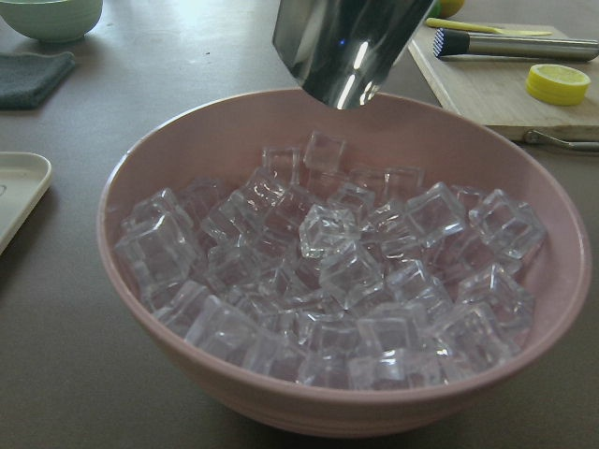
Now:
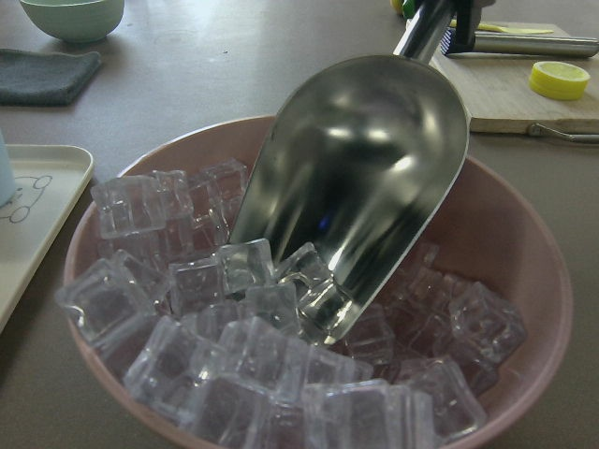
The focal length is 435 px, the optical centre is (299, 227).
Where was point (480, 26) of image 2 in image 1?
[475, 27]
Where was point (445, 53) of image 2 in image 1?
[438, 55]
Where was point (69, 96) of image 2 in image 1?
[36, 99]
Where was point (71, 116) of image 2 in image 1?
[36, 120]
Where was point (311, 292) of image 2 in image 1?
moved
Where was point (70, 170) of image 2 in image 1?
[27, 179]
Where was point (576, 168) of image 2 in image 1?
[576, 179]
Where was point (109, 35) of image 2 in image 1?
[87, 34]
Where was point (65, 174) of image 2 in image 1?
[21, 183]
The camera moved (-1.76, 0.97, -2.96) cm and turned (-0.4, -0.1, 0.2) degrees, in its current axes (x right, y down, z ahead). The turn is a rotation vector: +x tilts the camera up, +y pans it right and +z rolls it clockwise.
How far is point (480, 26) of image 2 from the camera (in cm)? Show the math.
Same point in image 1: (475, 27)
Lens distortion: small
Without the rotation = (475, 27) rotated by (0.4, 0.1, -0.2) degrees = (476, 23)
Parallax in x = 476 − 480 = -4 px, too small to triangulate
Depth by eye ≈ 64.0 cm
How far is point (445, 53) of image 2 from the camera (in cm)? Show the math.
Same point in image 1: (438, 55)
Lens distortion: small
Without the rotation = (438, 55) rotated by (0.4, 0.1, -0.2) degrees = (439, 51)
Parallax in x = 439 − 445 = -6 px, too small to triangulate
Depth by eye ≈ 56.1 cm
